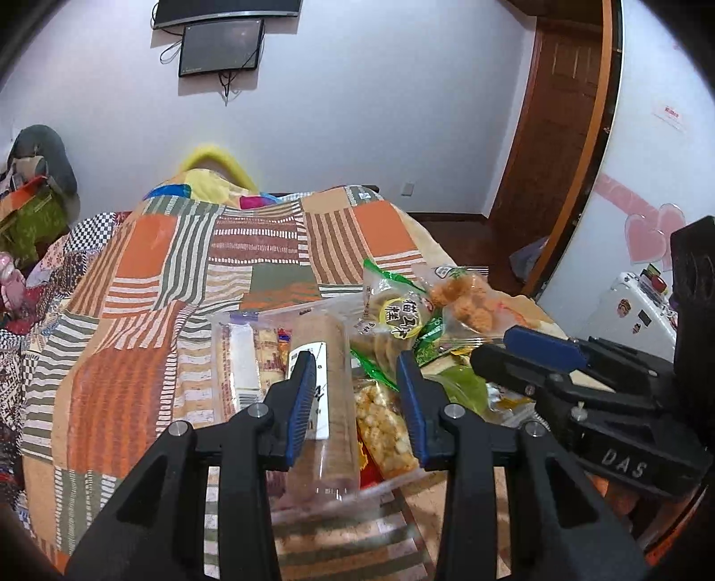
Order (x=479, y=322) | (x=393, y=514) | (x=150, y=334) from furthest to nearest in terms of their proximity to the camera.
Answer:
(x=150, y=334) > (x=479, y=322) > (x=393, y=514)

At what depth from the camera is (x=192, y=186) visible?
607 millimetres

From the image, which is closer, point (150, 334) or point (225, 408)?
point (225, 408)

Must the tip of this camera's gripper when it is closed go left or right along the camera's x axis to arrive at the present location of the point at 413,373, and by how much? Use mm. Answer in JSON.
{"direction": "right", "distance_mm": 21}

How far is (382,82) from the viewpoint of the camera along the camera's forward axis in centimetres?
123.1

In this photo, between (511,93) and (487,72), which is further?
(511,93)

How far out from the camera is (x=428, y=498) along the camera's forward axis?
160 mm

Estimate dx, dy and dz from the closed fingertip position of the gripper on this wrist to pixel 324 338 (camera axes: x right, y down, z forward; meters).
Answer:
(-0.020, -0.005, 0.032)

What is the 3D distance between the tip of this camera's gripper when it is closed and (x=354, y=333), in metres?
0.066

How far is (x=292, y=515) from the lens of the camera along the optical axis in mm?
103

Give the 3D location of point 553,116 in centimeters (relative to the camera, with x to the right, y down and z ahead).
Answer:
(138.0, -122.2, 127.9)

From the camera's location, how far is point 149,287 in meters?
0.400

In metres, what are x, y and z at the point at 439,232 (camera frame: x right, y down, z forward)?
(0.591, -0.413, 1.903)

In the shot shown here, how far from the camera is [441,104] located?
4.686 ft

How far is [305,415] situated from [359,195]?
0.649 m

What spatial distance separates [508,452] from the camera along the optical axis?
0.198 feet

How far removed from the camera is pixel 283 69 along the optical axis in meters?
1.013

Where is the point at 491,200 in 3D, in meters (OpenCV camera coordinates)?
(1.139, -0.756, 2.075)

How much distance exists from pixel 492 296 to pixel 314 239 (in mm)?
420

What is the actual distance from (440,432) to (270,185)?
1.569 meters

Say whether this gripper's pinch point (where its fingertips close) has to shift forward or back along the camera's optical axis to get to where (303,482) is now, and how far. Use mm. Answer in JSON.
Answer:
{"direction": "back", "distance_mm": 24}

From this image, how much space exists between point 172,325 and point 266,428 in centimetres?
32.6

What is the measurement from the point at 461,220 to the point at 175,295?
7.223ft

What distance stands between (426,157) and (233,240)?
1583mm

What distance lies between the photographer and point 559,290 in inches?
42.14

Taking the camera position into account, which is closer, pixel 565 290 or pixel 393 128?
pixel 565 290

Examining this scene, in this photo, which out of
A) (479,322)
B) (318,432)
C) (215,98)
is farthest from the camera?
(215,98)
